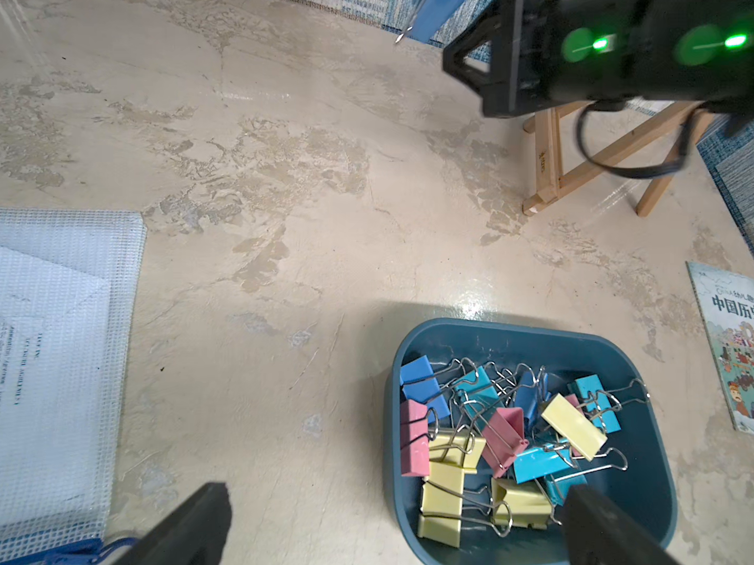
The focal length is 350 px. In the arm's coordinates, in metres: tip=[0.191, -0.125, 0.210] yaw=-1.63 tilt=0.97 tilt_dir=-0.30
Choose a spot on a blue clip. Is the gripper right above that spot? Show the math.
Blue clip: at (419, 382)
Spot straight below the gripper: (314, 492)
Gap right in the image ≈ 0.075 m
Gap up in the image ≈ 0.077 m
Image right, in the arm's axes = (cos(yaw), sin(yaw)) = (cos(-1.63), sin(-1.63)) = (-0.059, -0.998)
Image up, in the arm's axes = (-sin(yaw), cos(yaw)) = (0.998, -0.059)
Move = gap right × image right + gap up × image up = 0.075 × (-0.059, -0.998) + 0.077 × (0.998, -0.059) = (0.072, -0.079) m
Goal = tip + move = (0.191, -0.125) + (0.072, -0.079) = (0.263, -0.204) m
Length of the move = √(0.072² + (-0.079)²) = 0.107 m
Lined up (within 0.02 m)? 0.107 ≥ 0.02, so no
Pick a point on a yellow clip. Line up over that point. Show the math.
Yellow clip: at (562, 415)
Spot straight below the gripper: (314, 492)
Gap right in the image ≈ 0.195 m
Gap up in the image ≈ 0.053 m
Image right, in the arm's axes = (cos(yaw), sin(yaw)) = (cos(-1.63), sin(-1.63)) = (-0.059, -0.998)
Image up, in the arm's axes = (-sin(yaw), cos(yaw)) = (0.998, -0.059)
Move = gap right × image right + gap up × image up = 0.195 × (-0.059, -0.998) + 0.053 × (0.998, -0.059) = (0.041, -0.198) m
Goal = tip + move = (0.191, -0.125) + (0.041, -0.198) = (0.232, -0.323) m
Length of the move = √(0.041² + (-0.198)²) = 0.202 m
Lined up before the move (within 0.02 m)? 0.202 ≥ 0.02, so no
